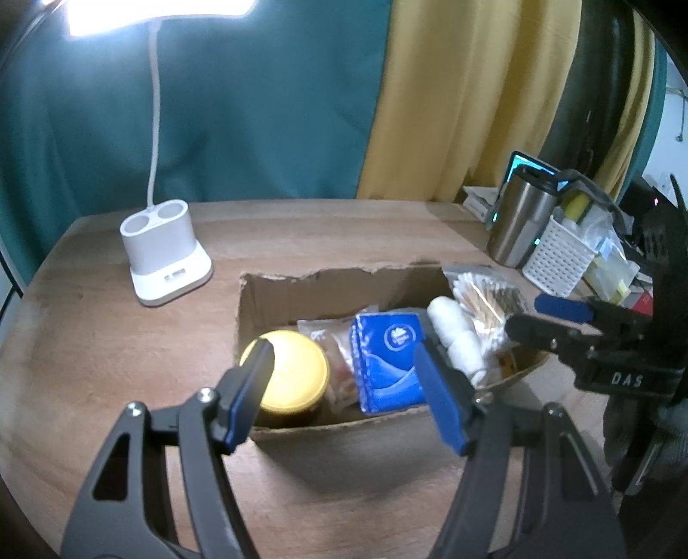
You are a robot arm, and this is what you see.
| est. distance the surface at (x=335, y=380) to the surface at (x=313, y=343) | 4.2 cm |
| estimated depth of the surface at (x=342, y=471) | 15.8 cm |
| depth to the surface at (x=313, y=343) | 16.6 cm |
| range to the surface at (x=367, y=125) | 37.9 cm |
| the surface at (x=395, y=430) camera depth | 18.8 cm |
